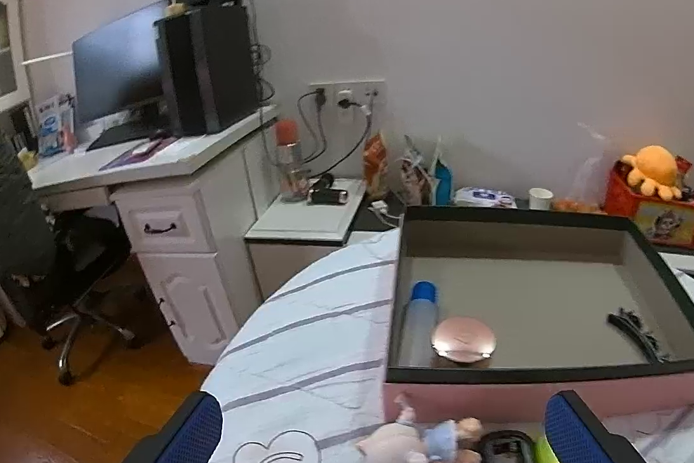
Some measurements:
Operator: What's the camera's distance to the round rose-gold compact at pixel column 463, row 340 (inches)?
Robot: 10.6 inches
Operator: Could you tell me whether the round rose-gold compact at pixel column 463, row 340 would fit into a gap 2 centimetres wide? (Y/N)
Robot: N
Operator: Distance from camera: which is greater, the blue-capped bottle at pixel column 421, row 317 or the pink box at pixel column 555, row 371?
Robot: The blue-capped bottle
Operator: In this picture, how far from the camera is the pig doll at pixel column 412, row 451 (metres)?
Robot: 0.227 metres
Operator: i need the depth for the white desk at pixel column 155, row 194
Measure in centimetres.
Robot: 84.7 centimetres
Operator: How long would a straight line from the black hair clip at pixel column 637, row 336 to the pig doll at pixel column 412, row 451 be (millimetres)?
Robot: 246 millimetres
